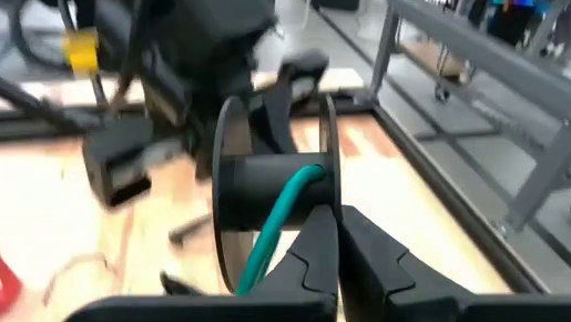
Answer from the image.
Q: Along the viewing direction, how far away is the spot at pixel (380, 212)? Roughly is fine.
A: 47 centimeters
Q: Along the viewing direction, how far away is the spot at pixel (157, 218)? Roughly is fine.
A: 44 centimeters
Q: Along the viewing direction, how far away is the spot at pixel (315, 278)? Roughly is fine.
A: 6 centimeters
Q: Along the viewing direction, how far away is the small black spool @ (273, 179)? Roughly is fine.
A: 12 centimeters
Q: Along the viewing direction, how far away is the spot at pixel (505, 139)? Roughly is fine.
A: 204 centimeters
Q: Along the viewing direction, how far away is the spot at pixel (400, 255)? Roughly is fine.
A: 7 centimeters
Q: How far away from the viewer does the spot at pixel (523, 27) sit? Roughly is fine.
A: 267 centimeters
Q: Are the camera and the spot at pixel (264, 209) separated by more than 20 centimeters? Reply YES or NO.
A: NO
